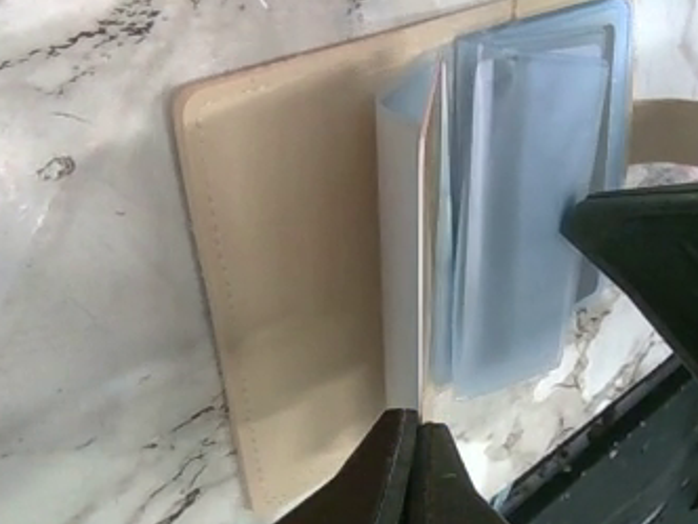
> Is point column 467, row 118 at a shallower depth than point column 55, row 53?
no
> Tell me how far into the scene point column 110, row 222 sits, measured from the camera. Use centimeters.
15.6
> Who's farther from the camera here, point column 232, row 289 or point column 669, row 93?
point column 669, row 93
